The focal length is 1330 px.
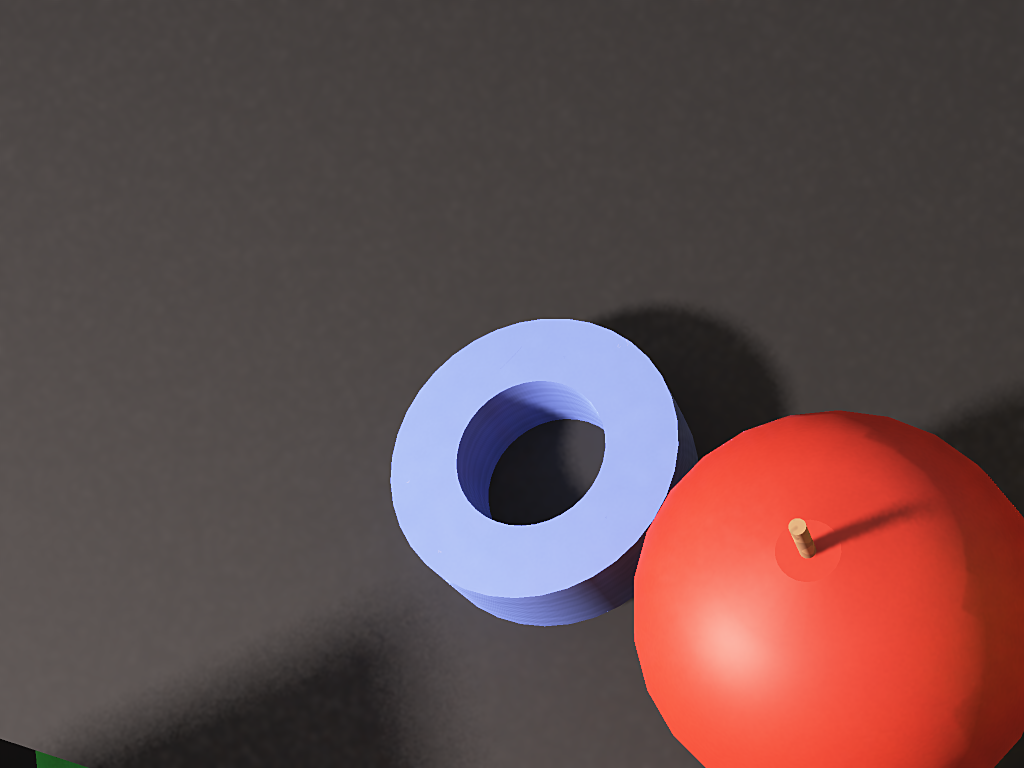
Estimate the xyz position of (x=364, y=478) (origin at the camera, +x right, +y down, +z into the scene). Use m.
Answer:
(-0.034, 0.022, 0.303)

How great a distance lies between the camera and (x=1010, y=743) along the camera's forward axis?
0.204m

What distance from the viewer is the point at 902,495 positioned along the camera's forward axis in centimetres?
19.8

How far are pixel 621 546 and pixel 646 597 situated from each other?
40 mm

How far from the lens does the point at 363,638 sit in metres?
0.285

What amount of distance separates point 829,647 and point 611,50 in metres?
0.190

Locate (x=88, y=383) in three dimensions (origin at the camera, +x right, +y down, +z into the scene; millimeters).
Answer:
(-110, 0, 345)

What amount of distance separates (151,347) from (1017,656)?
229 millimetres

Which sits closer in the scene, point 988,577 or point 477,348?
point 988,577

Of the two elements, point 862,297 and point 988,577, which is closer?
point 988,577

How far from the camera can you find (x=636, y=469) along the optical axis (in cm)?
26.0

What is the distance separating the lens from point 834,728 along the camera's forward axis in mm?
192

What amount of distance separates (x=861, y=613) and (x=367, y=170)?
199mm

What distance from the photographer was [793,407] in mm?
275

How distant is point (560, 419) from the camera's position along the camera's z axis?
293 millimetres

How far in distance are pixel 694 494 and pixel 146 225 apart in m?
0.208

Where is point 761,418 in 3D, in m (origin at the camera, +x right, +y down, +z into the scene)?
(0.052, 0.007, 0.277)

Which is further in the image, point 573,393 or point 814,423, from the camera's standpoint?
point 573,393

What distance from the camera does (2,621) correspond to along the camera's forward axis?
12.60 inches

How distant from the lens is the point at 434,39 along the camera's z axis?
35.8 cm
